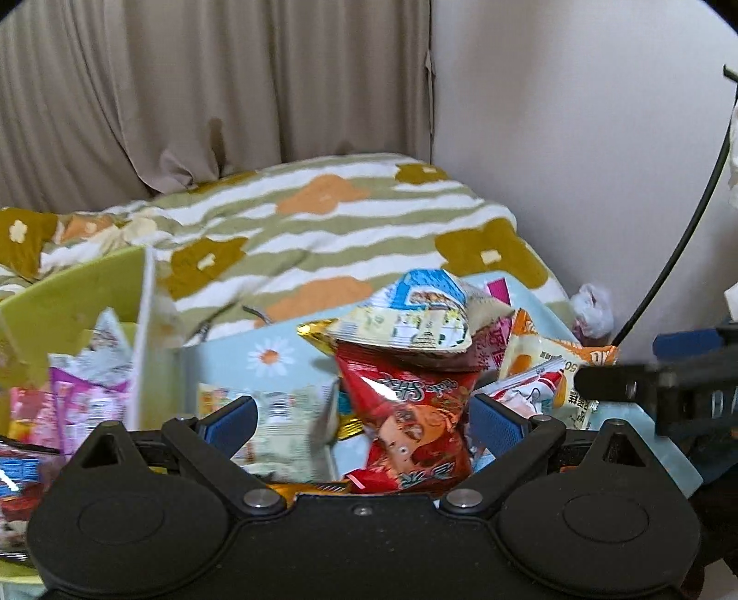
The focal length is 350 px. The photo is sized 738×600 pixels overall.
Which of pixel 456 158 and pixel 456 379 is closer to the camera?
pixel 456 379

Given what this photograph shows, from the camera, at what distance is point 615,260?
2.323 ft

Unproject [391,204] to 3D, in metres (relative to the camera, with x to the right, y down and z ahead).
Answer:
(0.081, -0.327, 0.928)

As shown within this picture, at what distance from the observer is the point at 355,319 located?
0.260 metres

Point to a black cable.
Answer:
[674,259]

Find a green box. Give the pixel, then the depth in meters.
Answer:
[69, 296], 0.274 meters

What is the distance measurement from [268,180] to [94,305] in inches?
33.11

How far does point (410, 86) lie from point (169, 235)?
109.5 centimetres

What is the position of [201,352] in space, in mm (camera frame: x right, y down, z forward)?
(-179, 36, 350)

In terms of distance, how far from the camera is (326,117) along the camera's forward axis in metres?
1.199

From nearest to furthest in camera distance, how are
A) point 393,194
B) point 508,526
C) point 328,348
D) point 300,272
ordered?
point 508,526 < point 328,348 < point 300,272 < point 393,194

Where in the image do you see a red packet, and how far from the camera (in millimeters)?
(411,434), 209 millimeters

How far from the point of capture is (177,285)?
722 millimetres

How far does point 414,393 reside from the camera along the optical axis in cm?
22.4

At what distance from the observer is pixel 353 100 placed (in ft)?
3.821

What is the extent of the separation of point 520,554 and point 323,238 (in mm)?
821

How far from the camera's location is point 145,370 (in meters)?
0.194

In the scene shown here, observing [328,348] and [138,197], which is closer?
[328,348]

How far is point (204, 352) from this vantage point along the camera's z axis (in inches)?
13.80

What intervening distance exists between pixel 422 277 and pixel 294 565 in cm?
22.5
